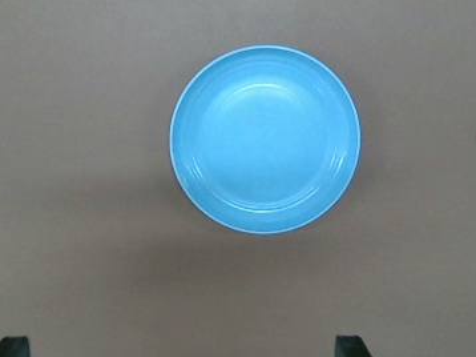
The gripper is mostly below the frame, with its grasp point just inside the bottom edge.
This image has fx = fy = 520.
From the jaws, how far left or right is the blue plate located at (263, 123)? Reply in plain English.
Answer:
Taken left-right from the claw, the blue plate is located 60 mm right.
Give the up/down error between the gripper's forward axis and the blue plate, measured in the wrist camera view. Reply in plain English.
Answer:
The end-effector-frame vertical offset from the gripper line to the blue plate comes out to 59 mm up.
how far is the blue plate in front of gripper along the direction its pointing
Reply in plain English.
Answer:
The axial distance from the jaws to the blue plate is 393 mm.
